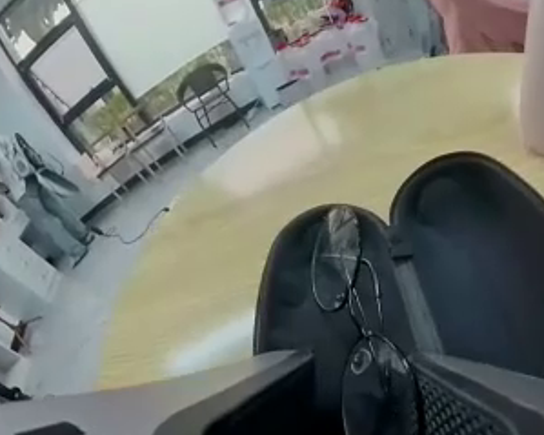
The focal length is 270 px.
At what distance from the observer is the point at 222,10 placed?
87.16 inches

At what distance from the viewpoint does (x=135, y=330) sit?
0.24 meters

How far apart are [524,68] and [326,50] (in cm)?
283.6

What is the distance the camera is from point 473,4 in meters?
0.72

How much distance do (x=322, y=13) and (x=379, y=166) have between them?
3.36 metres

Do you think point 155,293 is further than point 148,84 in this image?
No

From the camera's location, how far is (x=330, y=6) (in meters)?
2.59

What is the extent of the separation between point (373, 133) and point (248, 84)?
2841 mm

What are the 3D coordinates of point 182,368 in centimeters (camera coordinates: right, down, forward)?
(-6.5, 10.2, 18.2)

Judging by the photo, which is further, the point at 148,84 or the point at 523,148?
the point at 148,84

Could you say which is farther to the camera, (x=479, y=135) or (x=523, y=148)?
(x=479, y=135)

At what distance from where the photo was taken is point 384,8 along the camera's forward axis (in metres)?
2.12

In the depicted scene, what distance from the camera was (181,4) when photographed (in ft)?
8.31

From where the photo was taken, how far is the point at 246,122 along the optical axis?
272.3cm

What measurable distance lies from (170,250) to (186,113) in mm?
2866

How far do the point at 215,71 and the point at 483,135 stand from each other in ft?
9.67

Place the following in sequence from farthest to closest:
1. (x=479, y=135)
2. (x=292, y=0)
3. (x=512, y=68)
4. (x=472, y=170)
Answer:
(x=292, y=0), (x=512, y=68), (x=479, y=135), (x=472, y=170)

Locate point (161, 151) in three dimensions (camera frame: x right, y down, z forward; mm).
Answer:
(-1218, -694, 3025)

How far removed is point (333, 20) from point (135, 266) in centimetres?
325.6

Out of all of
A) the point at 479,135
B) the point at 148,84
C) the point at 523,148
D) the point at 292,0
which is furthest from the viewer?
the point at 148,84

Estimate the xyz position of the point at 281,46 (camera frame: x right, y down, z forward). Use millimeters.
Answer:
(14, -1754, 2627)

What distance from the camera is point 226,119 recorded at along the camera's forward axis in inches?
116.23

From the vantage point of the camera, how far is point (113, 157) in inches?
119.91
